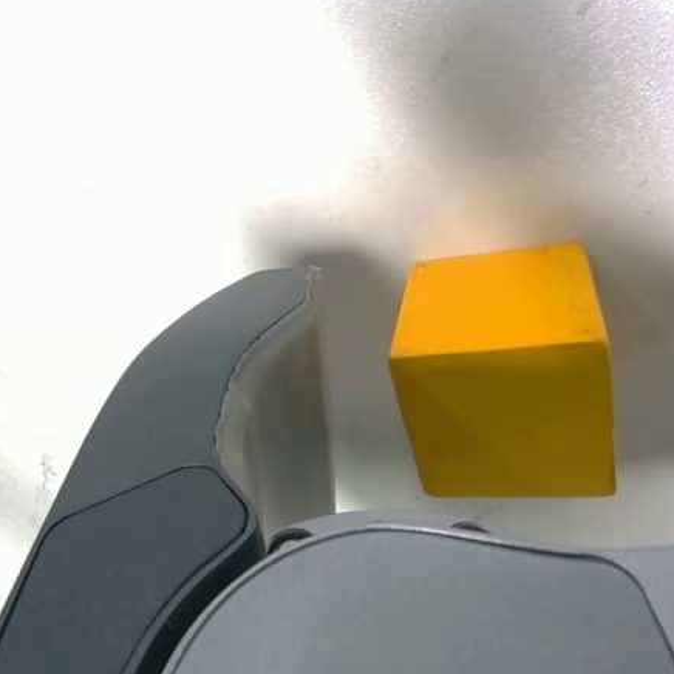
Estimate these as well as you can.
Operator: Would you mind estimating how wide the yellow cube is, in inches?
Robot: 1.6 inches
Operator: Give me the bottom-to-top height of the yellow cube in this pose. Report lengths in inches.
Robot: 1.6 inches
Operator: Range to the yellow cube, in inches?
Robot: 4.5 inches
